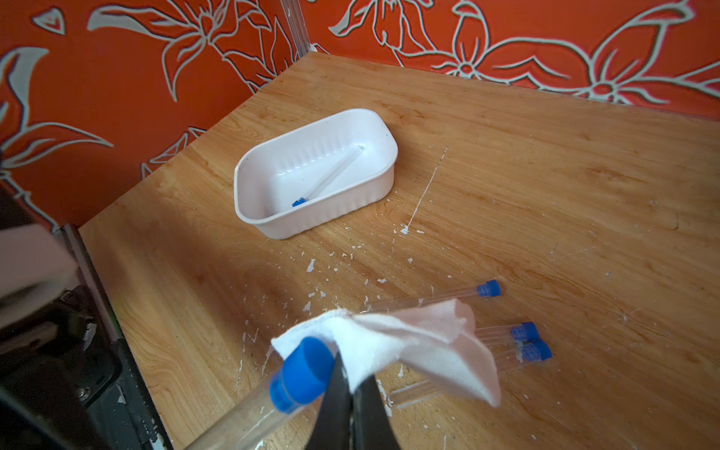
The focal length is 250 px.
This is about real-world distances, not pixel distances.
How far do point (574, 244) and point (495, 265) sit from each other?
9.4 centimetres

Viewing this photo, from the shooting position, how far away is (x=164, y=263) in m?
0.418

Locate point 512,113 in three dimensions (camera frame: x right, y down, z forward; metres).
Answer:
(0.284, -0.174, 0.444)

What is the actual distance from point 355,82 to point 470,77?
261 millimetres

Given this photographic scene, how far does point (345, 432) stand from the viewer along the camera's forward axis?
2.44 inches

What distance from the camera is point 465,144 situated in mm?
425

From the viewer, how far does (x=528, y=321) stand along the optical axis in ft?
0.869

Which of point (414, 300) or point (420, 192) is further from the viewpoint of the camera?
point (420, 192)

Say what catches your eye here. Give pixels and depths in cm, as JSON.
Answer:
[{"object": "white tray", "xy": [323, 209], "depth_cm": 35.9}, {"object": "crumpled white tissue", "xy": [409, 351], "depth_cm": 9.1}]

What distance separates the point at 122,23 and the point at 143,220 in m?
0.367

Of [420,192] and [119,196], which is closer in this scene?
[420,192]

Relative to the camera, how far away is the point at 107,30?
1.600ft

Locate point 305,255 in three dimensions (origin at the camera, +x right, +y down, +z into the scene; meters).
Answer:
(-0.069, 0.050, 0.369)

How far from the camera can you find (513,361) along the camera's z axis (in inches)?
9.78

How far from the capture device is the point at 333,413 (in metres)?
0.066

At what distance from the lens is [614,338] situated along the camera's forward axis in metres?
0.243

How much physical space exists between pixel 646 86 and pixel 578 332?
405 mm

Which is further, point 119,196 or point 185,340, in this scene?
point 119,196
